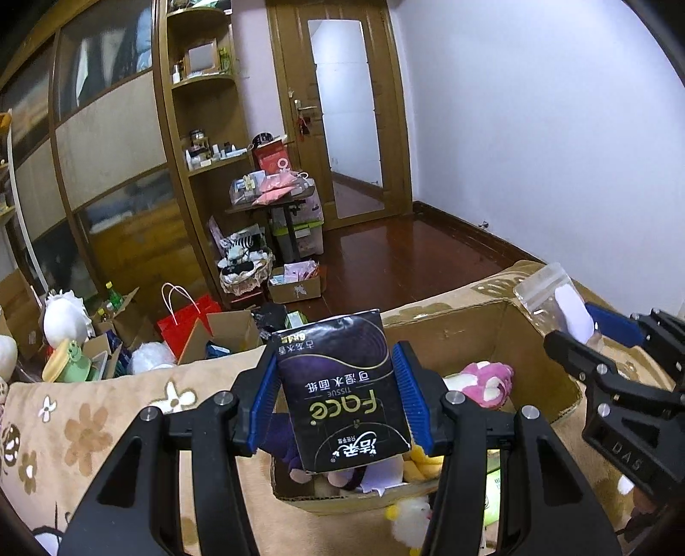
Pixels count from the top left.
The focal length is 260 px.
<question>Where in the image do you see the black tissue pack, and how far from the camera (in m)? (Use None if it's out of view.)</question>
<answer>(342,389), 0.096 m</answer>
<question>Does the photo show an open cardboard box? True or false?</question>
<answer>True</answer>
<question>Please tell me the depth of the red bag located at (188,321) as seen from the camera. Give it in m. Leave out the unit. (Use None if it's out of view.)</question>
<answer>0.739</answer>
